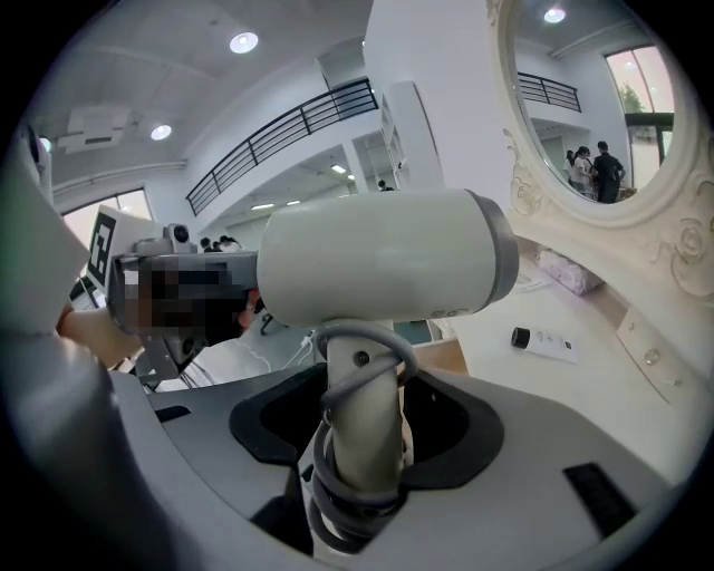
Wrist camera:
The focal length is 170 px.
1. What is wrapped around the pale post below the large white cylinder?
A grey cable
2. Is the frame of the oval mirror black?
No
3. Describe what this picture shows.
A fisheye view of a bright white room with an upper railing, showing pale robot parts in front, a white table with a tube on it, and an ornate mirror reflecting several people.
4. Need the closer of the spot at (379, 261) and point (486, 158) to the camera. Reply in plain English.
Of the spot at (379, 261) and point (486, 158), the camera is closer to the spot at (379, 261).
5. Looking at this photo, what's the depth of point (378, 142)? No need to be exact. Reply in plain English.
The camera sees point (378, 142) at a depth of 119 inches.
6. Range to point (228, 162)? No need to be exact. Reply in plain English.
Point (228, 162) is at a depth of 122 inches.
